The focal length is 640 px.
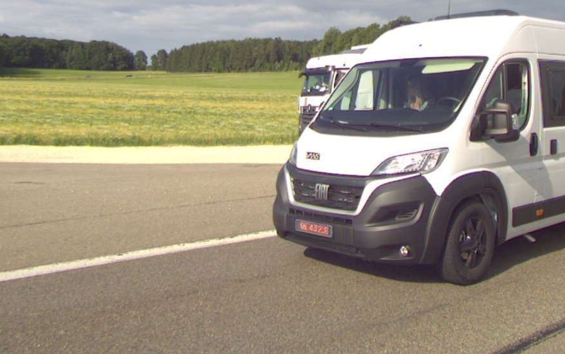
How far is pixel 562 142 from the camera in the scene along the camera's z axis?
656 centimetres

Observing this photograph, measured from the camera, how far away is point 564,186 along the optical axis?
667 centimetres

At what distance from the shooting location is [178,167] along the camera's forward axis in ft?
51.3

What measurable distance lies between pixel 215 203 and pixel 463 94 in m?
5.01

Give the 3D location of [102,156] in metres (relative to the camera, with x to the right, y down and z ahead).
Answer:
(-5.51, -0.61, 19.46)

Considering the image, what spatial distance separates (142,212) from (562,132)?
547cm

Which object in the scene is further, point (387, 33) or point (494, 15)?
point (387, 33)

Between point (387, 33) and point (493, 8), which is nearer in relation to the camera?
point (493, 8)

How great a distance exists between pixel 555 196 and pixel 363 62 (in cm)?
238

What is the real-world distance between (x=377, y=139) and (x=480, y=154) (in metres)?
0.90

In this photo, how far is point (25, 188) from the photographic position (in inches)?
461

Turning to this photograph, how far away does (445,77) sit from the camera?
8.43 m

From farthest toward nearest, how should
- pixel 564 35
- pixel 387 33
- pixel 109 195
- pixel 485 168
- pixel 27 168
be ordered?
pixel 27 168, pixel 109 195, pixel 387 33, pixel 564 35, pixel 485 168

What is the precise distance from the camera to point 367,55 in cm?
708

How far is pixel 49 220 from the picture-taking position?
8.37 metres

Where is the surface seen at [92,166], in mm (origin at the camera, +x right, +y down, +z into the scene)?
(-4653, -251, 15658)

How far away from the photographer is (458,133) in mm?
5496

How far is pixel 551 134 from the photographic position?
6380mm

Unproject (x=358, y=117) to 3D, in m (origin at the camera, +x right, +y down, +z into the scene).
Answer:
(0.75, -0.56, 6.21)

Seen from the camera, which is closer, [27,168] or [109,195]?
[109,195]

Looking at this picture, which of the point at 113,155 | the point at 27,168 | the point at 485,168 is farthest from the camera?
the point at 113,155

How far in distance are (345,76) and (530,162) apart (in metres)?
2.13

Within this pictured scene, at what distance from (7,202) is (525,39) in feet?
26.0
